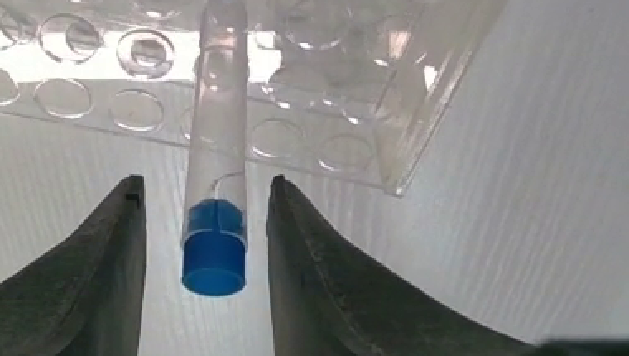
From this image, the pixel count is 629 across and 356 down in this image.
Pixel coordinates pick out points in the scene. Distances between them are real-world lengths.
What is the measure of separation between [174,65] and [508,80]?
101 millimetres

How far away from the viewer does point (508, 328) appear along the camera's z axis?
320 mm

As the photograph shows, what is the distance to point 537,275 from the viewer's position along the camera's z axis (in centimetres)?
29.4

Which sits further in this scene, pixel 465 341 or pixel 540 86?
pixel 540 86

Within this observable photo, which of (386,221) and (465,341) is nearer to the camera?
(465,341)

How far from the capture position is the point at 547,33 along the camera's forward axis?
212 mm

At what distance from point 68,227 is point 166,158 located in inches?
2.21

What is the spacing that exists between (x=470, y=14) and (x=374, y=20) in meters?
0.027

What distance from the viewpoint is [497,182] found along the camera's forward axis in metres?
0.256

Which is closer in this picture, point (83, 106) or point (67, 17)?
point (67, 17)

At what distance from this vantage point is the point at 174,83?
21.7cm

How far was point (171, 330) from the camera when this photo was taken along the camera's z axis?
0.315m

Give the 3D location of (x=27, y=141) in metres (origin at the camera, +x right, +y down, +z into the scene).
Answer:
(-0.098, -0.012, 0.232)

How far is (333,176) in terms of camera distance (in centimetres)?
25.0

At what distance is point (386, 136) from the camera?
23.8 centimetres

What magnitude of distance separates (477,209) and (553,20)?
0.080 metres

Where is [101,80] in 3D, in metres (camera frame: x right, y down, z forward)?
(-0.066, -0.030, 0.215)

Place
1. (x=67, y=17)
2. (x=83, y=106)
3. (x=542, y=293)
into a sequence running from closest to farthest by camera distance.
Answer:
(x=67, y=17)
(x=83, y=106)
(x=542, y=293)

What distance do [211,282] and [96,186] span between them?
0.400 feet

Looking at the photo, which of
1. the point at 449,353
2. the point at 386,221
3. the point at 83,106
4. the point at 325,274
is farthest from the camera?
the point at 386,221

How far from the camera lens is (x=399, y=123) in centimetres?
23.4

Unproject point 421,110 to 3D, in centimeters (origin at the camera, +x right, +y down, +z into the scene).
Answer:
(3.3, -2.2, 23.1)
